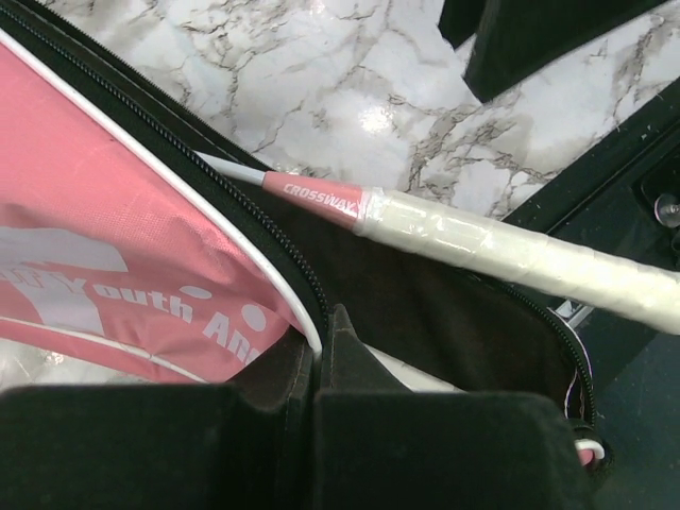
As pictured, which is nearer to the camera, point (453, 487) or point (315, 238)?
point (453, 487)

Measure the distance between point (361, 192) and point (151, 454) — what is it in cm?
15.9

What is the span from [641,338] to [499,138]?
7.98 inches

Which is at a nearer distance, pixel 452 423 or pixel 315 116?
pixel 452 423

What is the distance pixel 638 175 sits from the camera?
357mm

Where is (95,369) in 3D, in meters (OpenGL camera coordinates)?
(-0.155, -0.068, -0.257)

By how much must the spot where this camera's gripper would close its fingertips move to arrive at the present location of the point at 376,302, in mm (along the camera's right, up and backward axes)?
(28, -8, -116)

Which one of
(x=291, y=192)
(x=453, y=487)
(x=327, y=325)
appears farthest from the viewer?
(x=291, y=192)

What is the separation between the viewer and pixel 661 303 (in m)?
0.177

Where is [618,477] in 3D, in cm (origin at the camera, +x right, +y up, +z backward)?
(21.9, -17.2, -32.6)

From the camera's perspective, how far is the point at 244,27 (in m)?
0.295

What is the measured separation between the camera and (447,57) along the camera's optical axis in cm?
32.7

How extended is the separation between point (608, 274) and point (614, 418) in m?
0.223

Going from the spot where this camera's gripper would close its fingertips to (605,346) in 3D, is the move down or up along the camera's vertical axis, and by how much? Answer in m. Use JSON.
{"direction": "down", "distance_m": 0.051}

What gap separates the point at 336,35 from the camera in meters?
0.308

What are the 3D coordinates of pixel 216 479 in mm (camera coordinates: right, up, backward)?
(-11, -20, -37)

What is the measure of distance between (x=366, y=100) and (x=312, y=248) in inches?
4.86

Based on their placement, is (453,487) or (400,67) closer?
(453,487)

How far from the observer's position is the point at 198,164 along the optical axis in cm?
10.9

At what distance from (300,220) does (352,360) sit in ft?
0.627

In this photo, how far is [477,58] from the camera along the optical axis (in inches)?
5.70

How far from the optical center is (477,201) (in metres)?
0.323

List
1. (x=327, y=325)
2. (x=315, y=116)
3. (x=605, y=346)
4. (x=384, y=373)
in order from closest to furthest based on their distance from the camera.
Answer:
(x=384, y=373)
(x=327, y=325)
(x=315, y=116)
(x=605, y=346)

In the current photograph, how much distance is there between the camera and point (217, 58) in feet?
0.947

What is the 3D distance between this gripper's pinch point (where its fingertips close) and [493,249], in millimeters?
79

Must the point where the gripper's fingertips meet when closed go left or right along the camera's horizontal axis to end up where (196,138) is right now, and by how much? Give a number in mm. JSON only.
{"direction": "left", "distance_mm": 90}

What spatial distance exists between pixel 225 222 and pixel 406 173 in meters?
0.227
